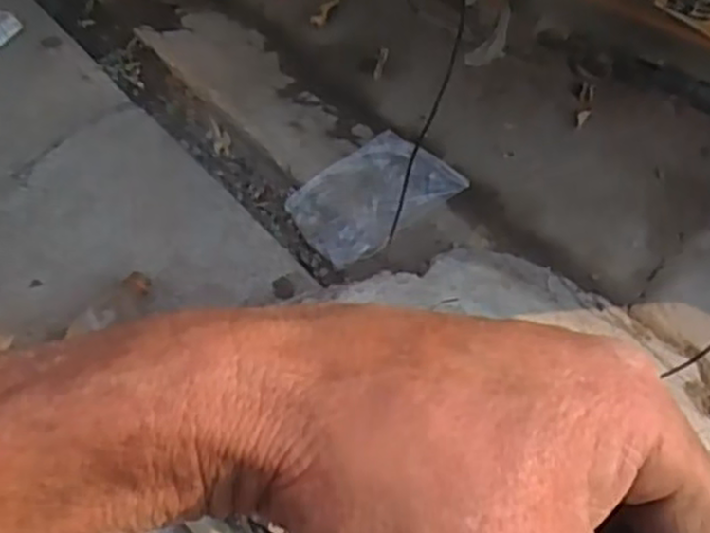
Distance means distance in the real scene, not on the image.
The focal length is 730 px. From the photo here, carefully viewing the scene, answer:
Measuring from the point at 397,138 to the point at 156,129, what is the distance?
0.367m

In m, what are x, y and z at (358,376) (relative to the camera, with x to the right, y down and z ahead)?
(0.001, 0.022, 0.144)

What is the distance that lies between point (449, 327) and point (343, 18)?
3.666 feet

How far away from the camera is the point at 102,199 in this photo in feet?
3.430

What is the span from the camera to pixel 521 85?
109.6 cm

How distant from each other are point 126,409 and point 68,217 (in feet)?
3.176

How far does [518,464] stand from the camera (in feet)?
0.451

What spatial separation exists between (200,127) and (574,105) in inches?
22.35

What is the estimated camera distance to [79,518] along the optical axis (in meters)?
0.153

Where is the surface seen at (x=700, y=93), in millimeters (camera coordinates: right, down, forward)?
(356, -178, 742)

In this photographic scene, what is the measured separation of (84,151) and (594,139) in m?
0.743

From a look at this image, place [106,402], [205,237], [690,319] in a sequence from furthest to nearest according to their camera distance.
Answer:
[205,237] > [690,319] > [106,402]

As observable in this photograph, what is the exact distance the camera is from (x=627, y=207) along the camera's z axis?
0.955 metres

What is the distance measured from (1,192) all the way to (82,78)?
9.41 inches

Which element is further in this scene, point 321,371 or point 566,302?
point 566,302

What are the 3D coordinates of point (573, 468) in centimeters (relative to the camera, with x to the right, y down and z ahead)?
(4.3, 4.0, 14.4)

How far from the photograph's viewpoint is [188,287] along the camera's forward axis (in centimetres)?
95.0

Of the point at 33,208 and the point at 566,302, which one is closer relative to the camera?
the point at 566,302

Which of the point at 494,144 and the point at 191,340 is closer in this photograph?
the point at 191,340

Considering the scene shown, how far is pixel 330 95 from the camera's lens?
1.116m

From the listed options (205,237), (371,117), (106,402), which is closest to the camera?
(106,402)

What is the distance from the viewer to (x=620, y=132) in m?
1.021

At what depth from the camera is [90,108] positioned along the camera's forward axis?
1.154 m
